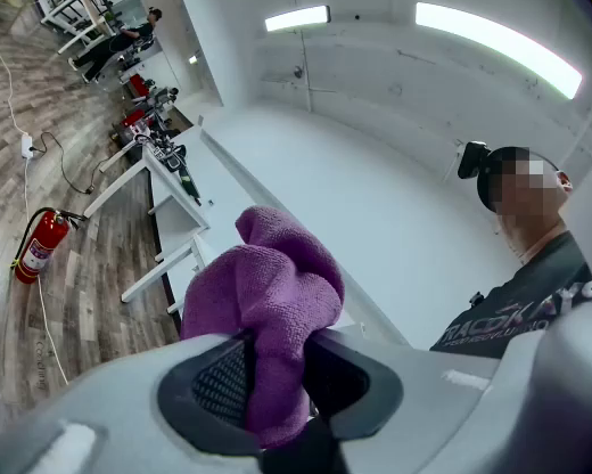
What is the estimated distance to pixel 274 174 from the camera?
1.855m

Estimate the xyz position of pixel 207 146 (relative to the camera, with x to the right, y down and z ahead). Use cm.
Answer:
(-153.1, -164.2, 265.8)

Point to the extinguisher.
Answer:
(43,244)

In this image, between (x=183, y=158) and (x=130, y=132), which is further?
(x=130, y=132)

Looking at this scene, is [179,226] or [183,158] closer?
[183,158]

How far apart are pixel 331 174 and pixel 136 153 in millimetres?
3281

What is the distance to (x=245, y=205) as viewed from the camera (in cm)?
184.9

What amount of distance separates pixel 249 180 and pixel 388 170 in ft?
5.247

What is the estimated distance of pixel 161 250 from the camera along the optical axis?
165.1 centimetres

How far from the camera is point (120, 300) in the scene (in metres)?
0.793

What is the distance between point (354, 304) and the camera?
1.236m

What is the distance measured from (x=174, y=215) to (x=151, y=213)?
1.614 feet

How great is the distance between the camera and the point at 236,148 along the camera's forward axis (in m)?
2.249

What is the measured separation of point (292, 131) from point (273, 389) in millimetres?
2757

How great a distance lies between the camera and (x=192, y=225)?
5.842ft

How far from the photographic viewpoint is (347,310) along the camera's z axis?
122.5 centimetres

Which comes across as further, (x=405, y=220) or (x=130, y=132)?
(x=130, y=132)

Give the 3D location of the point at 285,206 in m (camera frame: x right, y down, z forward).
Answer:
(-0.098, -0.283, 1.599)
